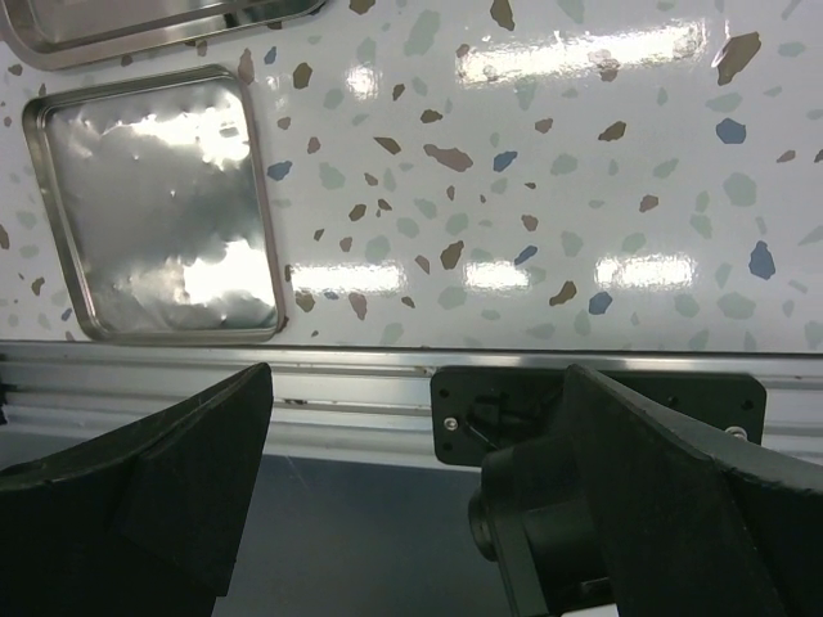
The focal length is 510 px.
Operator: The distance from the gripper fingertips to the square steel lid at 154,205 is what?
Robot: ~0.308 m
